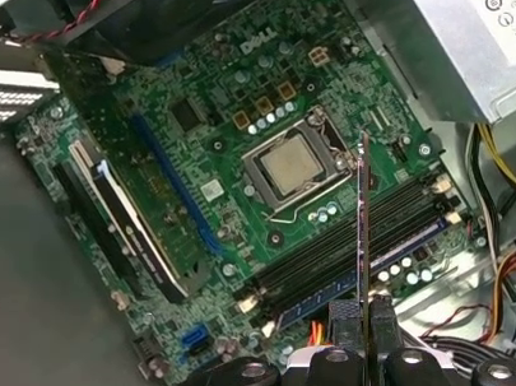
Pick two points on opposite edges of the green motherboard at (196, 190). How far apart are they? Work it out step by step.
Actual size ≈ 24.3 cm
Edge pixels: (85, 252), (392, 81)
Apparent size = √((392 − 85)² + (252 − 81)²) = 351 px
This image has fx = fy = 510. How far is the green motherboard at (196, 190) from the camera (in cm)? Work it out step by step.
Depth = focal length × actual size / apparent size = 510 × 24.3 / 351 = 35.3 cm
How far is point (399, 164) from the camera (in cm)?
34.2
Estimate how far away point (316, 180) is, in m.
0.338
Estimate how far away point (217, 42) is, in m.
0.344
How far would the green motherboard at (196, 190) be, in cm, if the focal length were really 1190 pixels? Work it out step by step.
Depth = focal length × actual size / apparent size = 1190 × 24.3 / 351 = 82.4 cm
